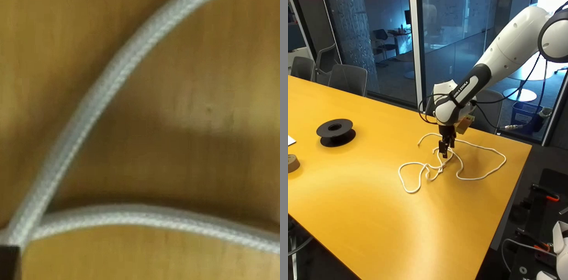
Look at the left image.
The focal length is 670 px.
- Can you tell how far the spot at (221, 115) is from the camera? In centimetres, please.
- It's about 19.4 centimetres away.
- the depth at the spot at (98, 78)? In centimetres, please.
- That's 18.7 centimetres.
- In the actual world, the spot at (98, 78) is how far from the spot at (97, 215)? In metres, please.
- It comes to 0.039 metres.
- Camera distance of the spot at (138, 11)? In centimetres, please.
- I'd say 18.6 centimetres.
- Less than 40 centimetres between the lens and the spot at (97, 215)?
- Yes
